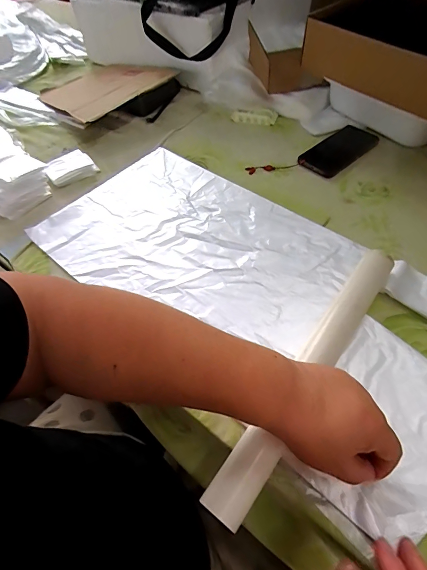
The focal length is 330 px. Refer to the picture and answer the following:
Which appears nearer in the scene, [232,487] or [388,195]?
[232,487]

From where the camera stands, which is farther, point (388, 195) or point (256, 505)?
point (388, 195)

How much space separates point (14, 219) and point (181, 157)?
325 mm

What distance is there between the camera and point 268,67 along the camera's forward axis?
2.212 feet

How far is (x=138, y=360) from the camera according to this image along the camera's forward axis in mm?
247

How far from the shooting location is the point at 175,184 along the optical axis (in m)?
0.602

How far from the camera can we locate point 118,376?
0.815ft

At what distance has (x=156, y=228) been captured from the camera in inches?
21.17

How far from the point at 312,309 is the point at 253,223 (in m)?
0.179

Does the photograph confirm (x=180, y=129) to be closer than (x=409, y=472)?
No

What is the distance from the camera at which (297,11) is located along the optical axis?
870 mm

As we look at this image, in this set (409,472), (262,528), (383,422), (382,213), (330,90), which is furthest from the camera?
(330,90)

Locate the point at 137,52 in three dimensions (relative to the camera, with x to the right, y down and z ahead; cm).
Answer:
(-21.9, -66.6, 94.0)

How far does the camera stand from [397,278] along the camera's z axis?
44.2 centimetres

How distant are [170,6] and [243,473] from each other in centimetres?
88.8

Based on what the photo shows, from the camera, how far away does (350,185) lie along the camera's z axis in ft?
1.886

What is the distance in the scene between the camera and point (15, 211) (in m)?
0.572

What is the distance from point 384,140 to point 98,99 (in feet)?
1.959

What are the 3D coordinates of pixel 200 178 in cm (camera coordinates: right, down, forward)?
(-2.3, -19.6, 60.6)

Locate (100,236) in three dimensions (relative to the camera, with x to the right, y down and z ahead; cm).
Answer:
(-18.3, -7.9, 53.4)

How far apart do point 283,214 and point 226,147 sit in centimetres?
21.9

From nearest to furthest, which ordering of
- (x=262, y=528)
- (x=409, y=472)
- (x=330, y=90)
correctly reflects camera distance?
(x=409, y=472) → (x=262, y=528) → (x=330, y=90)

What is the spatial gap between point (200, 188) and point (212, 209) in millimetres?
61
